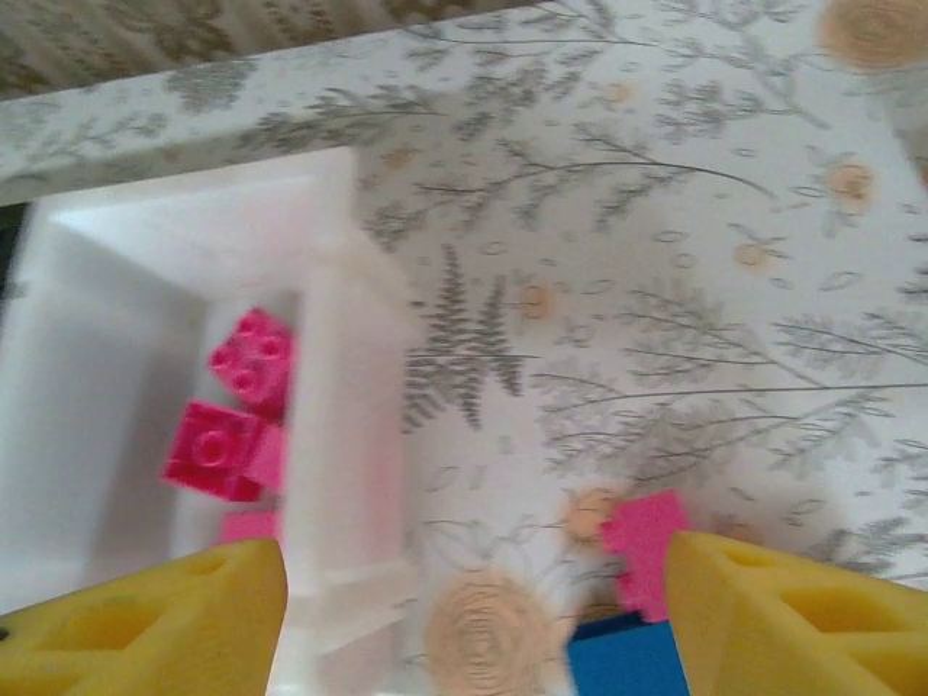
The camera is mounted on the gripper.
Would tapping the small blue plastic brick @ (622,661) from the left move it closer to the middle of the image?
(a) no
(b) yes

a

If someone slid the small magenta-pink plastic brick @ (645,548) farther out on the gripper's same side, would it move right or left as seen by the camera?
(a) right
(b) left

a

